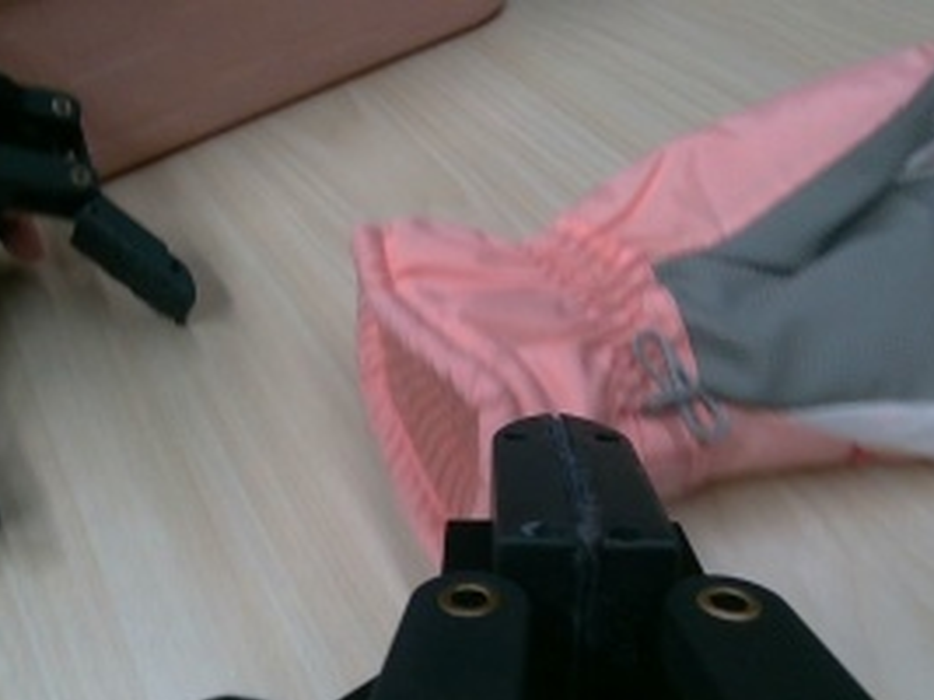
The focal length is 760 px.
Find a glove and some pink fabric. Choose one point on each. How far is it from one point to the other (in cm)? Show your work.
Glove: at (806, 302), depth ≈ 17.2 cm
Pink fabric: at (501, 323), depth ≈ 16.0 cm
Gap in the image plane ≈ 7.0 cm
Depth gap = 17.2 - 16.0 = 1.2 cm
Distance = √(gap in the image plane² + depth gap²) = √(7.0² + 1.2²) = 7.1 cm
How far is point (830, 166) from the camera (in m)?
0.18
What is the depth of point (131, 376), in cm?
23.6
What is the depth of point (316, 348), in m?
0.23
